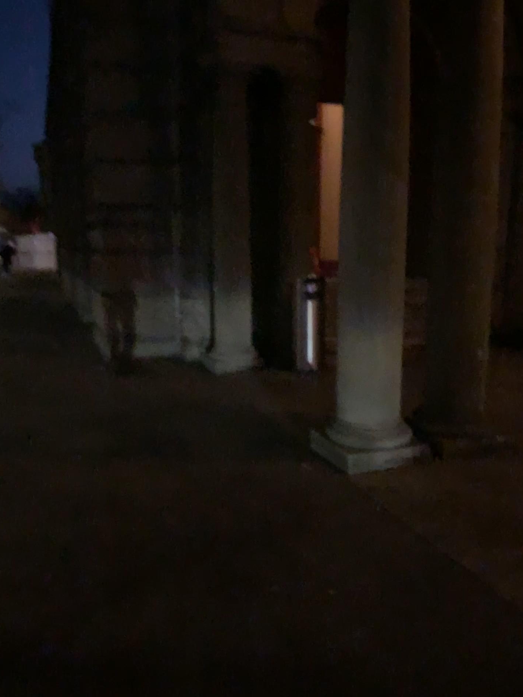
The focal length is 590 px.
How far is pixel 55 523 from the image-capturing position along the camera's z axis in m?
3.04

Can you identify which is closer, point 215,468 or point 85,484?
point 85,484

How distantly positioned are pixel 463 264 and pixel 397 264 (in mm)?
562

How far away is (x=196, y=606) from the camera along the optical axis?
235 centimetres

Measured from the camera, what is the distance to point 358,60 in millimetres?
3415

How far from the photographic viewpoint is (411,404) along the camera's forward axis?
4062 millimetres

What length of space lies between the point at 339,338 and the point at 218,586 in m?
1.79

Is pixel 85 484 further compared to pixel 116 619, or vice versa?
pixel 85 484

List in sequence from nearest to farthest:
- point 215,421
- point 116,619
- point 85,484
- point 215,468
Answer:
point 116,619, point 85,484, point 215,468, point 215,421

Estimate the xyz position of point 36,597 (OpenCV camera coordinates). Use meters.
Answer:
(-0.92, 1.01, 2.42)

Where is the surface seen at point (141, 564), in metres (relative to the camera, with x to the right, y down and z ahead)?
(-0.54, 0.96, 2.65)

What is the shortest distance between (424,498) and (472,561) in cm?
65

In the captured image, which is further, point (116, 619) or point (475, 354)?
point (475, 354)

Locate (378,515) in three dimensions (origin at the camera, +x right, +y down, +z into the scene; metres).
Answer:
(0.60, 0.86, 3.07)

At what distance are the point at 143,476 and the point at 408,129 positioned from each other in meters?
2.67

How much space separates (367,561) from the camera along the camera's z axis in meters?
2.63

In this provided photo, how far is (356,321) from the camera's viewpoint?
3686 mm

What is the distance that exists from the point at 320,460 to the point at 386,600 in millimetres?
1521

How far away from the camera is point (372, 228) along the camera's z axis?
140 inches

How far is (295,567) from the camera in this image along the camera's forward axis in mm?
2608

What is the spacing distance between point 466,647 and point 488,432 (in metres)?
2.13

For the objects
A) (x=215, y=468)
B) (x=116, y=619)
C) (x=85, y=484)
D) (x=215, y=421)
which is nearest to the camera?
(x=116, y=619)

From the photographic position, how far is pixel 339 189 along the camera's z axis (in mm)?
3575
